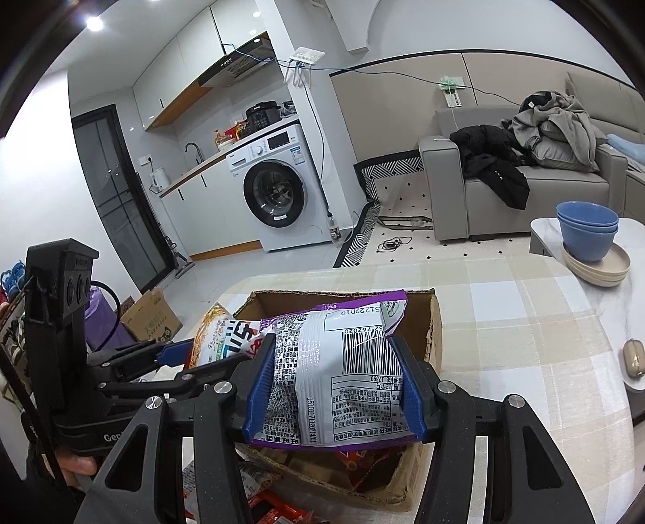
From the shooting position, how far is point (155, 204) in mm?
2192

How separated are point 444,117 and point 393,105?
41.0 cm

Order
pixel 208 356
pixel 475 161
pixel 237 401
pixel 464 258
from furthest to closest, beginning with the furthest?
pixel 475 161 → pixel 464 258 → pixel 208 356 → pixel 237 401

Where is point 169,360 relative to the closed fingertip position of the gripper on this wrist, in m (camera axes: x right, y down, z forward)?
(-0.141, 0.033, 0.041)

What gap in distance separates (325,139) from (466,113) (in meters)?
1.008

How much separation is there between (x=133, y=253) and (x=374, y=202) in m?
2.467

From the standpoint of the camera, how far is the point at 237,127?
180.1 cm

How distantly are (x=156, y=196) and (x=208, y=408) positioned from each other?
3072mm

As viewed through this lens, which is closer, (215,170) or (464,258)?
(464,258)

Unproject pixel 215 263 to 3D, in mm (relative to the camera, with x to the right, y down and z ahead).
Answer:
(-1217, -161, 2358)

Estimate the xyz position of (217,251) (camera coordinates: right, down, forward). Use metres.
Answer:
(-1.225, -0.295, 2.434)

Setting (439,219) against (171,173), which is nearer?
(439,219)

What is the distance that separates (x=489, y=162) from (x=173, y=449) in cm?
133.6

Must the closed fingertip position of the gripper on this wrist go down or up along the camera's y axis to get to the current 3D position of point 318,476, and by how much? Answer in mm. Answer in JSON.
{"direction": "down", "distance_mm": 141}

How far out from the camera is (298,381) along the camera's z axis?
0.093 metres

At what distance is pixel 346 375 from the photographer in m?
0.092

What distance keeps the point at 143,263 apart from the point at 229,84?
81.21 inches

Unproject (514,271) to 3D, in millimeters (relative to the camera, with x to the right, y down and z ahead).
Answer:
(275, -11, 305)

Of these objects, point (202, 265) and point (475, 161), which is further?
point (202, 265)

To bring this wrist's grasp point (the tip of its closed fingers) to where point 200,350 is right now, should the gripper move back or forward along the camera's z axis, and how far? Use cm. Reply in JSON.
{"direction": "forward", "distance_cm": 3.6}

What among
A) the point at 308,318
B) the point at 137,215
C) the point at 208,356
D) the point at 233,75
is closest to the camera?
the point at 308,318

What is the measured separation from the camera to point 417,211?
1723mm

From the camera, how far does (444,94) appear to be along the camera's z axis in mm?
1285

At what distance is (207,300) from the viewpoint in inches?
66.93

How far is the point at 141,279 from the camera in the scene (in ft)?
6.797

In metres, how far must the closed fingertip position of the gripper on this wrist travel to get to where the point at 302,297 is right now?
0.123

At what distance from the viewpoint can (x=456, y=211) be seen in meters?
1.131
